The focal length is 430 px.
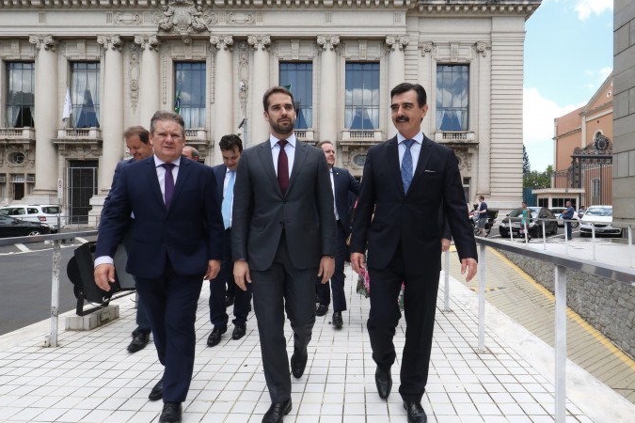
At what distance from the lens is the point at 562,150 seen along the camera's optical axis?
188ft

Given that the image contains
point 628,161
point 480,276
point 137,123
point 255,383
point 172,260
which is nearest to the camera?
point 172,260

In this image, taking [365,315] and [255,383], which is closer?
[255,383]

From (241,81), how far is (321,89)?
6.16 meters

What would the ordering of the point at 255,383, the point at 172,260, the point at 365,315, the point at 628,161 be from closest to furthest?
the point at 172,260 → the point at 255,383 → the point at 365,315 → the point at 628,161

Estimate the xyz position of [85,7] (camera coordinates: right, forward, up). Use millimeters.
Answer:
(-17498, 32213, 15348)

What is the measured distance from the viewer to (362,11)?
105 feet

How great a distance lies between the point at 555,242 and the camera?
14.2m

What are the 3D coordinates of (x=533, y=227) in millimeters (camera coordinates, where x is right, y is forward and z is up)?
(8982, 17878, -639)

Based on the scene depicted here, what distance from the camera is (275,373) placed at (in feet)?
10.7

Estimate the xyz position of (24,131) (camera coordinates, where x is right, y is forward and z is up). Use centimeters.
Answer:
(-2216, 3261, 610)

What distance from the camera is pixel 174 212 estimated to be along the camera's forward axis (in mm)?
3323

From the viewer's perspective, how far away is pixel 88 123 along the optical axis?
33.7 meters

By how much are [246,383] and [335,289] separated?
90.2 inches

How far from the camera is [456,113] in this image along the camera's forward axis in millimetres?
33590

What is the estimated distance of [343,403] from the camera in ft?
11.8

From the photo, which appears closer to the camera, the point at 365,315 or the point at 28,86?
the point at 365,315

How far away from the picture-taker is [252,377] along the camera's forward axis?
13.7 ft

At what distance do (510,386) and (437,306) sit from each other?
10.3 feet

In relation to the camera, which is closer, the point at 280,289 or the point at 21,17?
the point at 280,289

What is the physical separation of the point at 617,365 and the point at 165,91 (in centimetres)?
3273

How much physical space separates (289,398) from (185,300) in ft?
3.58

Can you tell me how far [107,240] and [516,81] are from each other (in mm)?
35145
